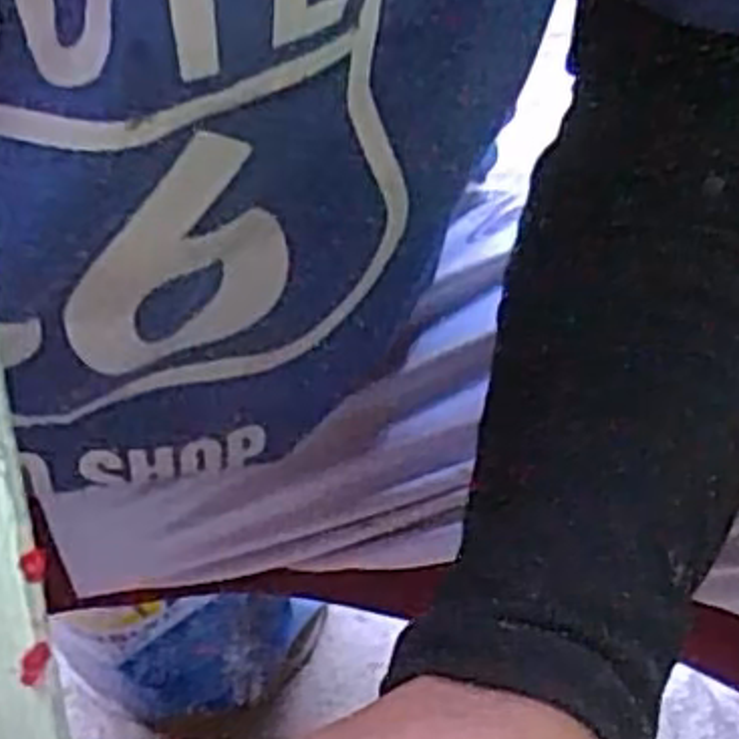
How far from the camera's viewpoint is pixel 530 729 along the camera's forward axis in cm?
19.0

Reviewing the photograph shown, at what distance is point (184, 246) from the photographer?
0.834ft

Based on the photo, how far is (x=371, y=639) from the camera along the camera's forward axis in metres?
0.705

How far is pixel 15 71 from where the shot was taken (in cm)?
22.2

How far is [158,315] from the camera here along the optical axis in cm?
27.1

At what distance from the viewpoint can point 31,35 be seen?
22.1 centimetres

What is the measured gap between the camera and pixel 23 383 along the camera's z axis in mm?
286
